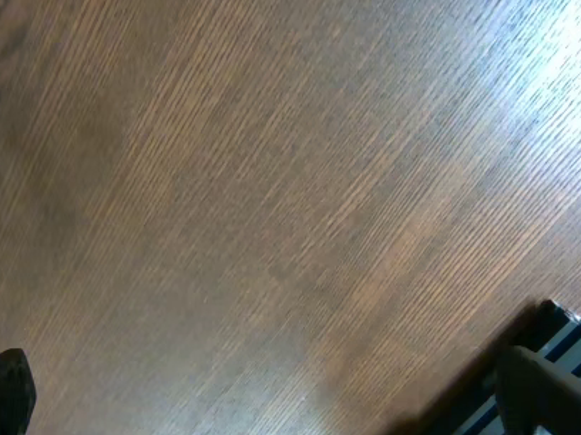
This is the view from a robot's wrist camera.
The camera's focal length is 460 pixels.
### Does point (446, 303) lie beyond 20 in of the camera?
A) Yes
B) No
B

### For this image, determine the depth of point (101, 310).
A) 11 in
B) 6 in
A

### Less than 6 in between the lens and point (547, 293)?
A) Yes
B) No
B

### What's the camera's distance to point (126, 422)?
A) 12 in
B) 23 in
A

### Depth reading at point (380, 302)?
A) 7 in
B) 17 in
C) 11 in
C

